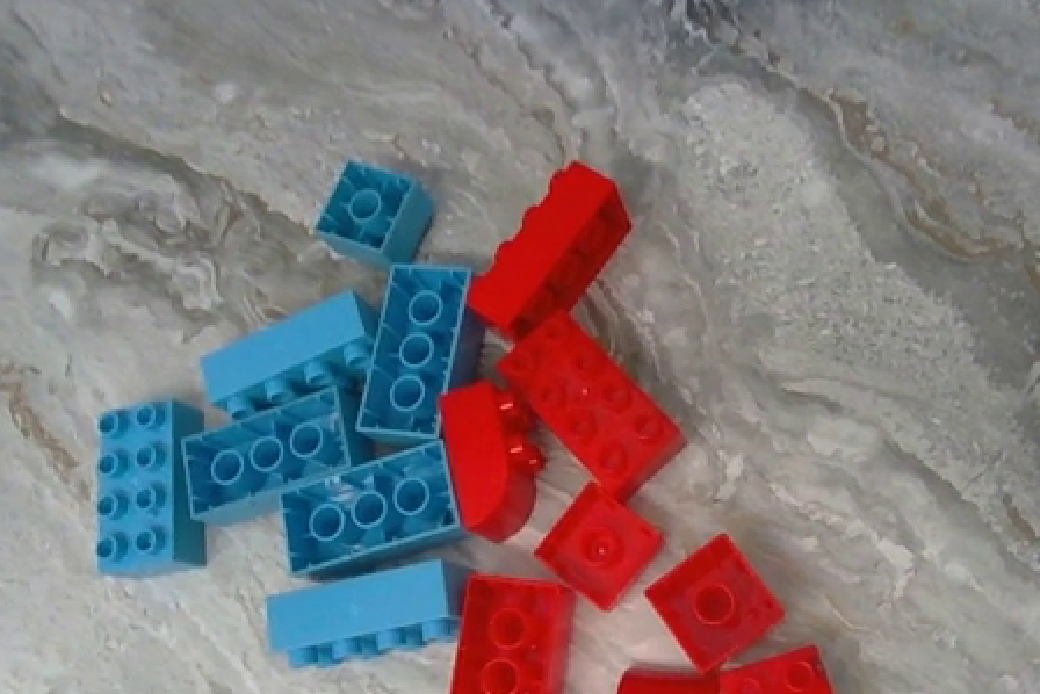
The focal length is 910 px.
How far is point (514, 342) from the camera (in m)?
0.335
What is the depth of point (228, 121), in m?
0.392
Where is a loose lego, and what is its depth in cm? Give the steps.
Location: (507, 678)
Edge pixels: (454, 673), (562, 688)
Apparent span = sqrt((562 - 454)^2 + (688 - 673)^2) = 109 px
Physical span ≈ 3.5 cm
Depth = focal length * physical span / apparent span = 910 * 3.5 / 109 = 29.2 cm
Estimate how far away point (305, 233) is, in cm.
37.0
